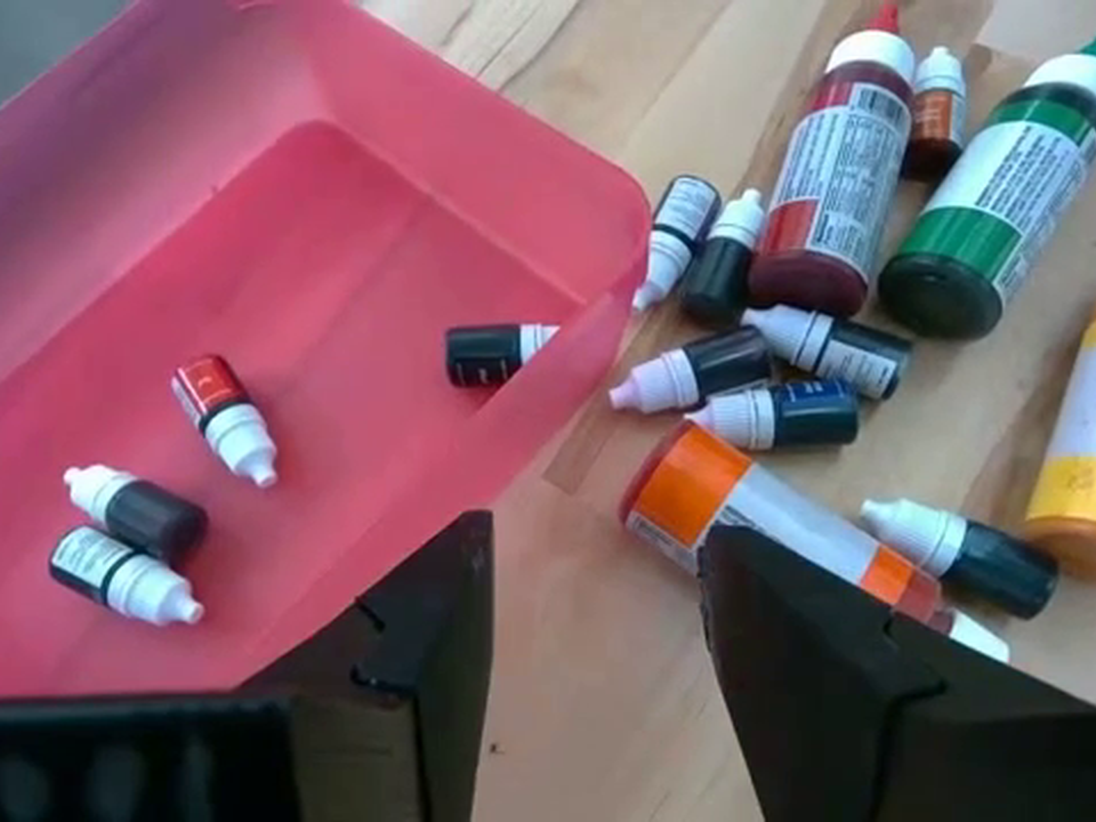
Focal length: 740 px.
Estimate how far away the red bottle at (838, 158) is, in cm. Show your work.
True span ≈ 3.3 cm
Edges: (790, 144), (897, 176)
Span in the image = √((897 − 790)² + (176 − 144)²) = 112 px
Depth = focal length × true span ÷ span in the image = 740 × 3.3 ÷ 112 = 21.8 cm
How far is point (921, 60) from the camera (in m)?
0.265
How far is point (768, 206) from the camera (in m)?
0.251
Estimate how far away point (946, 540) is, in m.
0.189
